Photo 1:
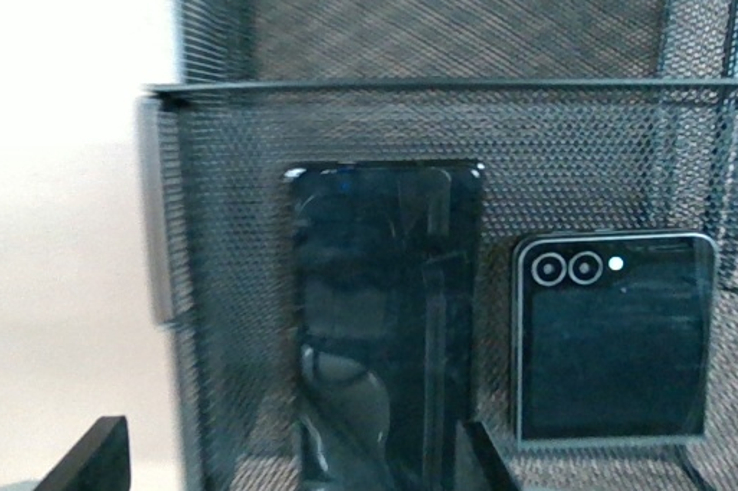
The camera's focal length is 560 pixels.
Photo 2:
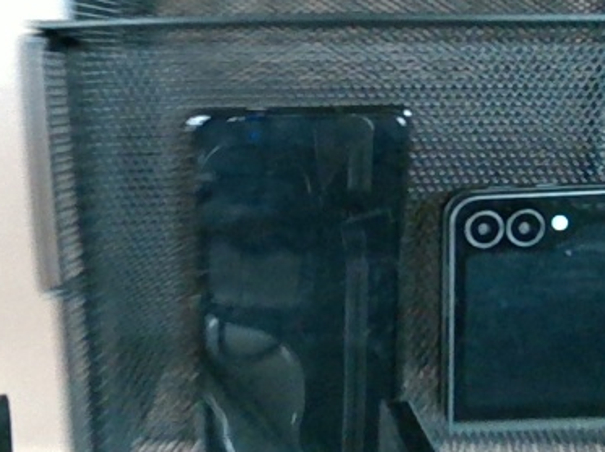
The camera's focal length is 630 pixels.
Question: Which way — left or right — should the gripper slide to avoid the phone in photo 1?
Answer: left

